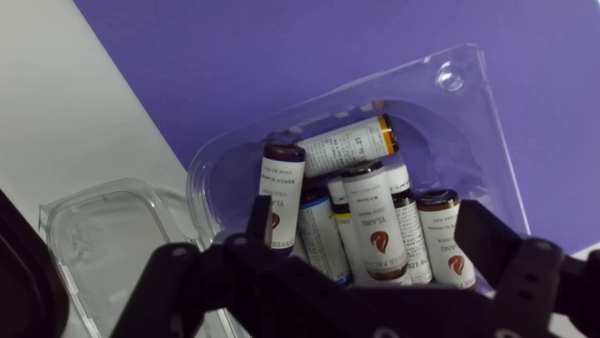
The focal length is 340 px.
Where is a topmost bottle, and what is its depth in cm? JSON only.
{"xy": [377, 220], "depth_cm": 18.5}
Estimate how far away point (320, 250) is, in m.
0.207
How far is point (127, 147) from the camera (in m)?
0.252
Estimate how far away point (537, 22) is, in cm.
19.0
